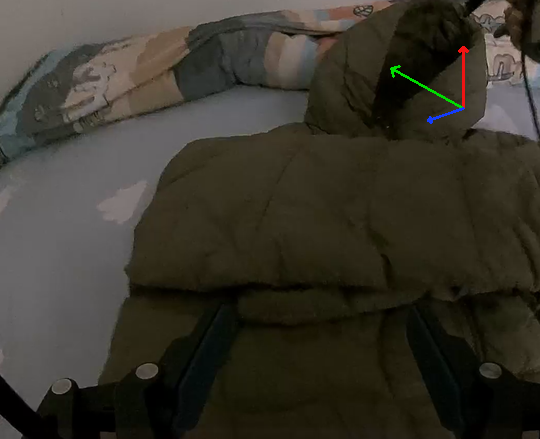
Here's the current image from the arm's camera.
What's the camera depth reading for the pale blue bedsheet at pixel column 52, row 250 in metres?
0.351
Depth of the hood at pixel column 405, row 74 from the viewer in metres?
0.420
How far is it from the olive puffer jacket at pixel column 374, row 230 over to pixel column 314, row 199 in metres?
0.049
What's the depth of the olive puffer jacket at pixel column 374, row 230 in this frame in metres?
0.193
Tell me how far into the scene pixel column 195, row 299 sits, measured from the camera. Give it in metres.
0.222
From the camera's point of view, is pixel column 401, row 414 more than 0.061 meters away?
Yes
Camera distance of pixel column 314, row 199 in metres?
0.221
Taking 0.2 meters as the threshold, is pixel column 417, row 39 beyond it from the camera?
Yes
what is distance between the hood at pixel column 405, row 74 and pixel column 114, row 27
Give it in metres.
0.997
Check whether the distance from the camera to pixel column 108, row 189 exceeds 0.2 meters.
Yes
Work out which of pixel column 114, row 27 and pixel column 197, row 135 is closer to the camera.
pixel column 197, row 135
